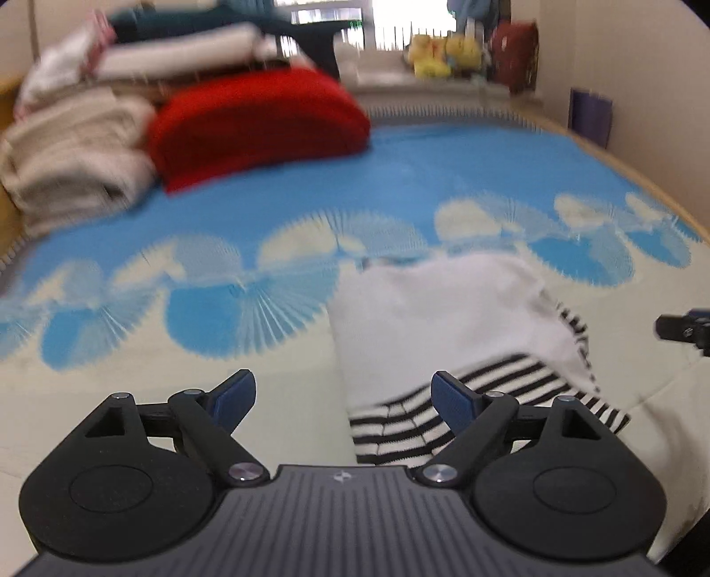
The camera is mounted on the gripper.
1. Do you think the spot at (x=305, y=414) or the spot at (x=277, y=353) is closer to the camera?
Should be the spot at (x=305, y=414).
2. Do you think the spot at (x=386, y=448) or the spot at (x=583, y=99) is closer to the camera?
Should be the spot at (x=386, y=448).
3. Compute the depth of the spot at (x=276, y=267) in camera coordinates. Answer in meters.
That's 0.492 m.
